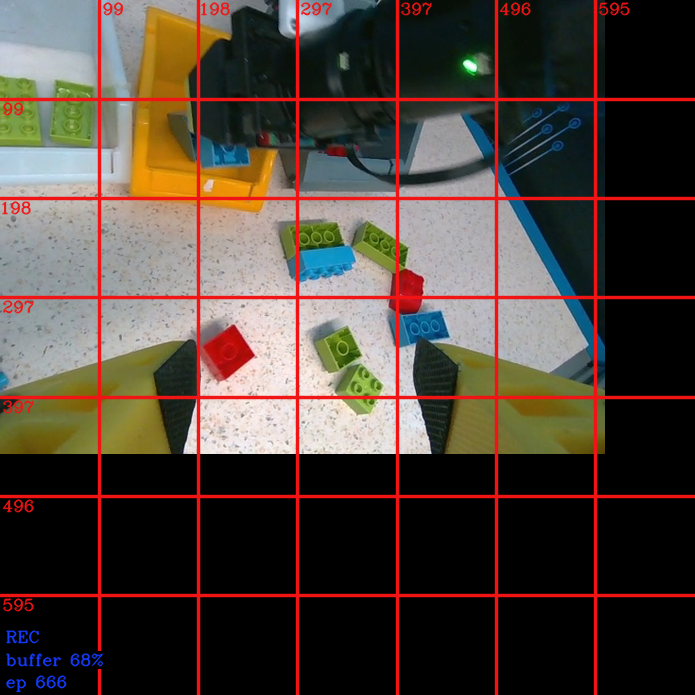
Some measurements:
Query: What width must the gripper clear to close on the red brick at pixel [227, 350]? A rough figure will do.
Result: About 3 cm across.
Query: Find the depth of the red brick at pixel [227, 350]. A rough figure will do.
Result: Looks like 29 cm.
